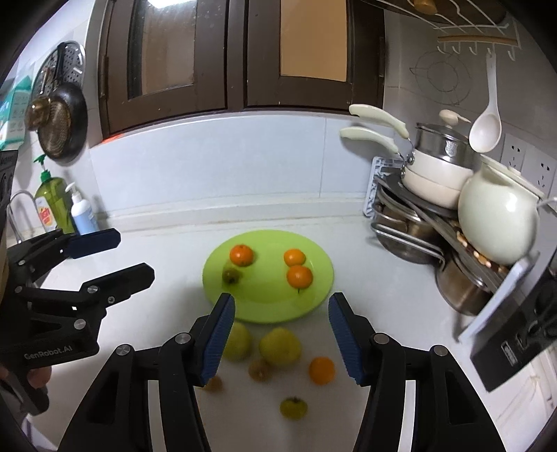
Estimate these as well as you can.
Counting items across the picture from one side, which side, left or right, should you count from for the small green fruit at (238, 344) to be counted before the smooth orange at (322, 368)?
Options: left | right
left
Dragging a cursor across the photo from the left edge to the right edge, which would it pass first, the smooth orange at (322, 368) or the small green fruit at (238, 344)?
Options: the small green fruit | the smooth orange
the small green fruit
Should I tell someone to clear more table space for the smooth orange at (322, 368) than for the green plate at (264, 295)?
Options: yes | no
no
